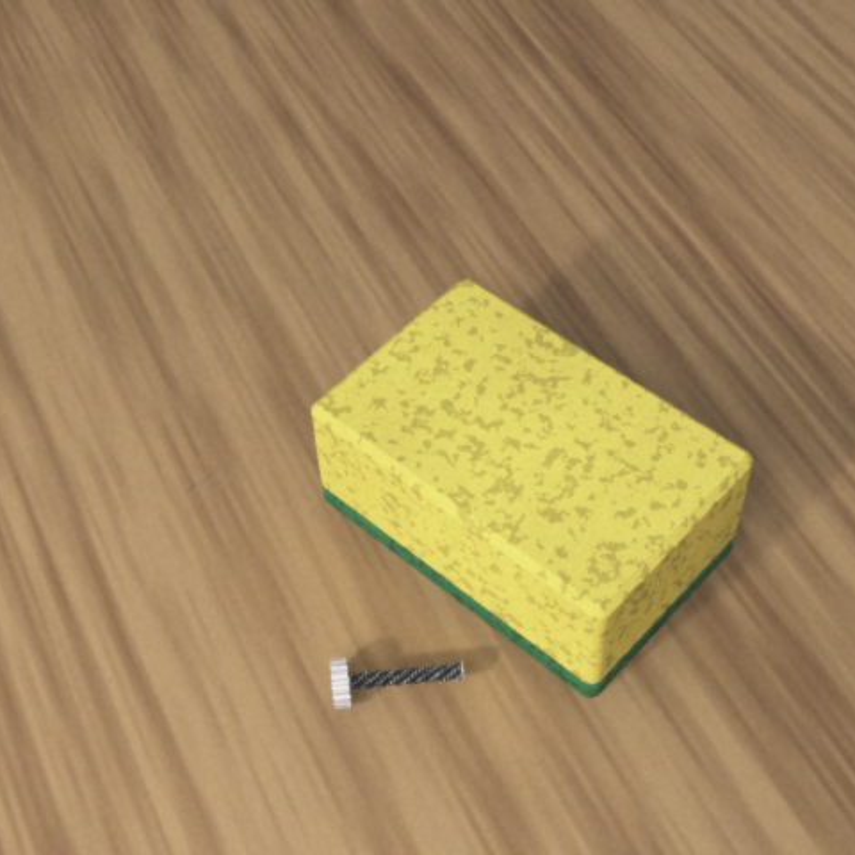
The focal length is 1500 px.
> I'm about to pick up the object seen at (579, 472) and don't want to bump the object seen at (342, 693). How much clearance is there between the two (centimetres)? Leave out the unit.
1.4
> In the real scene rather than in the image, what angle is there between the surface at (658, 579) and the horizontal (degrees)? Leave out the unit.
90
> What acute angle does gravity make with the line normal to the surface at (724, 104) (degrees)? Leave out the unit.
0
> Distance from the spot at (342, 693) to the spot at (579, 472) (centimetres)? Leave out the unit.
7.4
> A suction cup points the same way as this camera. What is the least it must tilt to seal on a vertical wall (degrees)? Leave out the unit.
52
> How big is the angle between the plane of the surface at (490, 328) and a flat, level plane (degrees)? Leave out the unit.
0
